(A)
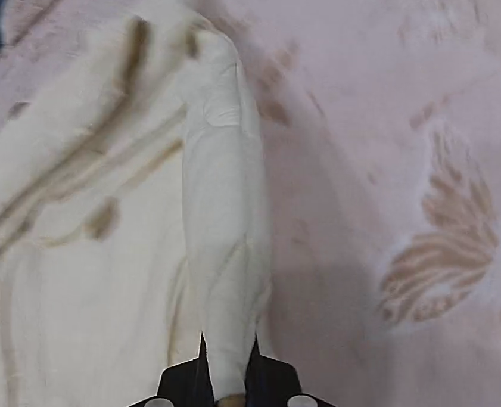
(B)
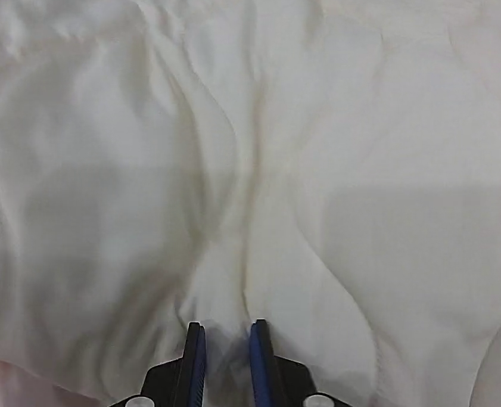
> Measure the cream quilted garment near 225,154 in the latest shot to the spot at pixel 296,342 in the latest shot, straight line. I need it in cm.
Around 8.9 cm, point to point.
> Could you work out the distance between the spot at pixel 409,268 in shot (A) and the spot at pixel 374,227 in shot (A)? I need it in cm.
Around 2.7 cm.
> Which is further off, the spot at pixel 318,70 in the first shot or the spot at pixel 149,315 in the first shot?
The spot at pixel 318,70 in the first shot is further.
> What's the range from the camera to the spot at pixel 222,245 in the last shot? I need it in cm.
About 15.6 cm.
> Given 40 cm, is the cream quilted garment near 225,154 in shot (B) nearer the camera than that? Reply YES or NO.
YES
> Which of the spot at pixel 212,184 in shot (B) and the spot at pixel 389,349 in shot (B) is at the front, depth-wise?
Closer: the spot at pixel 389,349 in shot (B)
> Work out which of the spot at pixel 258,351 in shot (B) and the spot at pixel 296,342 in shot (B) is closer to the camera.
The spot at pixel 258,351 in shot (B) is the nearer one.
